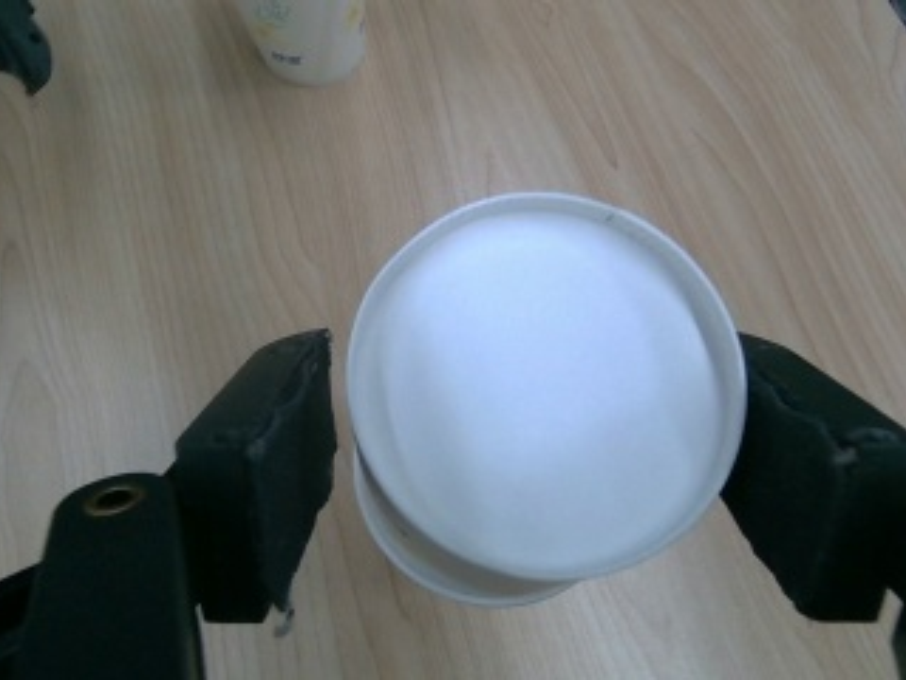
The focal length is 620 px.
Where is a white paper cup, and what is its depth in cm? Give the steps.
Pixel: (547, 378)
Endpoints: (532, 193), (561, 588)
Size in the image = sqrt((561 - 532)^2 + (588 - 193)^2) = 396 px
Actual size: about 5.4 cm
Distance from the camera = focal length * actual size / size in the image = 620 * 5.4 / 396 = 8.5 cm
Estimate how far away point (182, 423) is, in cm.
25.6
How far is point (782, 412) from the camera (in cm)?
7.7
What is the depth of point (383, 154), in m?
0.299
